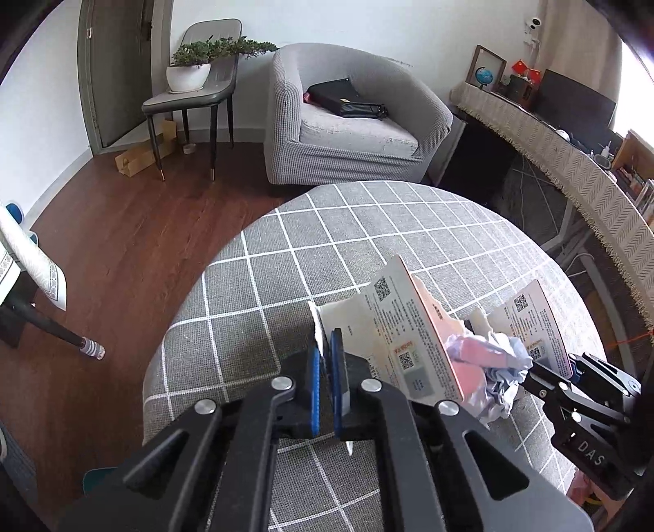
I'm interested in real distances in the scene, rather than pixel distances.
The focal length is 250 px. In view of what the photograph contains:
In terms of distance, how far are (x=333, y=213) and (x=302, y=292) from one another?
0.086 m

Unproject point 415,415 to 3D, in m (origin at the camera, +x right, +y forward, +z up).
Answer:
(0.030, 0.070, -0.048)

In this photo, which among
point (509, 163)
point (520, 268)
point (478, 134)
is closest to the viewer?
point (520, 268)

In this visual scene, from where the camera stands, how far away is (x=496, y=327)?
15.7 cm

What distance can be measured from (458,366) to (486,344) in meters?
0.019

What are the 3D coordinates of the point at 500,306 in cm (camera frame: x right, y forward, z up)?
(13.4, 15.7, -2.7)

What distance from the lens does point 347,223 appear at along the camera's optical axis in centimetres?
20.9

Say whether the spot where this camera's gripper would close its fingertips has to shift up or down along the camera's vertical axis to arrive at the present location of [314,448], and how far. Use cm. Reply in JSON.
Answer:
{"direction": "down", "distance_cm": 5.3}

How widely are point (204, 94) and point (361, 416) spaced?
3.907ft

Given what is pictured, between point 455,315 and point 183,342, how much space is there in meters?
0.183

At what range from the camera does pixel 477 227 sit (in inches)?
9.89

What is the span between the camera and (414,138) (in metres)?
0.881

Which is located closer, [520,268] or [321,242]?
[321,242]

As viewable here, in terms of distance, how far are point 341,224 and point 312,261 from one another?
0.163 ft

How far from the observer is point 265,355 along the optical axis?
0.129 m

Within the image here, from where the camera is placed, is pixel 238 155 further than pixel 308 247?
Yes

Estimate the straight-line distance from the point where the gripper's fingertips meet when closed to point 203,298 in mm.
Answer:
78

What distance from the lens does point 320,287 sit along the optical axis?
0.164 m

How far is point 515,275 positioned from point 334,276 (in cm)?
20.1

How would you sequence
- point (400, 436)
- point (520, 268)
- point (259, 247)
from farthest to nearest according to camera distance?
1. point (520, 268)
2. point (259, 247)
3. point (400, 436)

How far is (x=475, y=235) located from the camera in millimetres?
239

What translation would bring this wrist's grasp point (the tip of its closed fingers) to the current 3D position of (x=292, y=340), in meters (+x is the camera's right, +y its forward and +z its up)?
(-0.018, 0.007, -0.004)

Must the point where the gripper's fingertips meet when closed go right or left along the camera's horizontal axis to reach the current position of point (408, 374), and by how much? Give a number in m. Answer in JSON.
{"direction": "right", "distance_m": 0.037}

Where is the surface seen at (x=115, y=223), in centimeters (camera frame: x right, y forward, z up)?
(-94.0, 82.4, 21.6)

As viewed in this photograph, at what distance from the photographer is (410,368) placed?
0.101 meters

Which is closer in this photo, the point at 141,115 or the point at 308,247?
the point at 308,247

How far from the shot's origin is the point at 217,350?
12.5 centimetres
